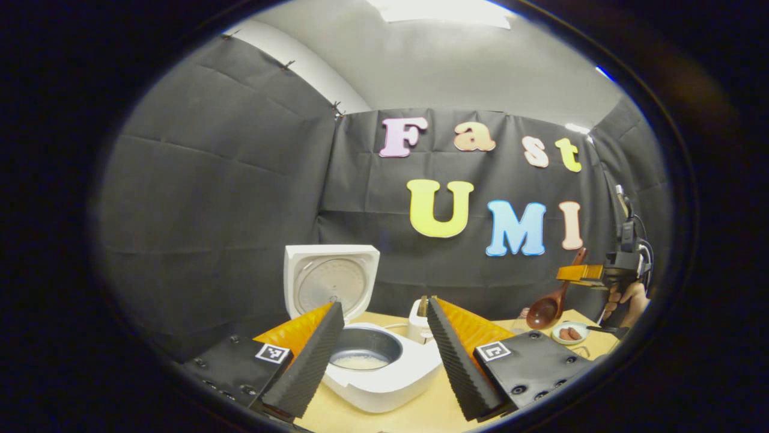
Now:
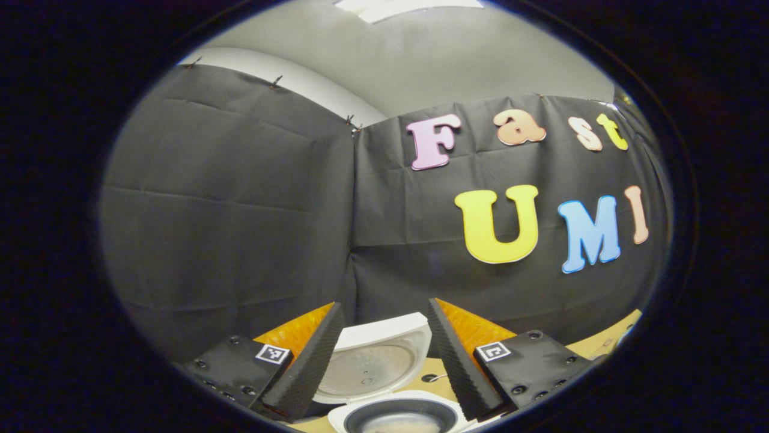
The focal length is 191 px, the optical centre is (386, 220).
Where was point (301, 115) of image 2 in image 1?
[300, 96]
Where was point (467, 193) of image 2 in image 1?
[417, 181]
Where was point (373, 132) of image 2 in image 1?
[354, 120]
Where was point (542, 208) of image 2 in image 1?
[475, 202]
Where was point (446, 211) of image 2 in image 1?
[400, 192]
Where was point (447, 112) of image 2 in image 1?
[419, 115]
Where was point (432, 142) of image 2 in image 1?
[400, 137]
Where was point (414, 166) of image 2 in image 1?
[381, 153]
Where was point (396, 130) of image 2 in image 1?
[374, 122]
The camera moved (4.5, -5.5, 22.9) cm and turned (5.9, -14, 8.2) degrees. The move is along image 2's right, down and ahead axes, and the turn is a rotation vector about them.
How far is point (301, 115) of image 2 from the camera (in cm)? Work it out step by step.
Same point in image 1: (300, 96)
Lens distortion: too large to triangulate
Depth by eye ~ 78.5 cm
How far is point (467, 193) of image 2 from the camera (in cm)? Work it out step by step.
Same point in image 1: (417, 181)
Lens distortion: small
Without the rotation = (417, 181) rotated by (-5.9, 14, -8.2) degrees = (462, 192)
Shift in x = 462 - 467 = -5 px, too small to triangulate
Depth by eye ~ 76.8 cm
